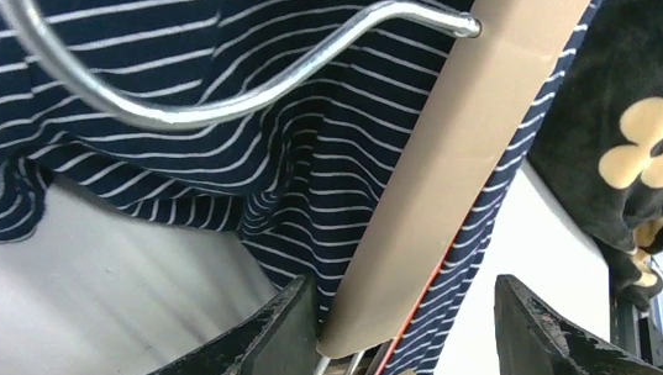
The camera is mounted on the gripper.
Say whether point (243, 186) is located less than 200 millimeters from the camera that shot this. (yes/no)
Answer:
Yes.
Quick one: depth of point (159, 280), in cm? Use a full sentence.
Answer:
The z-distance from the camera to point (159, 280) is 18 centimeters.
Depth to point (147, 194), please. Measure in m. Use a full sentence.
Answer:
Point (147, 194) has a depth from the camera of 0.18 meters.
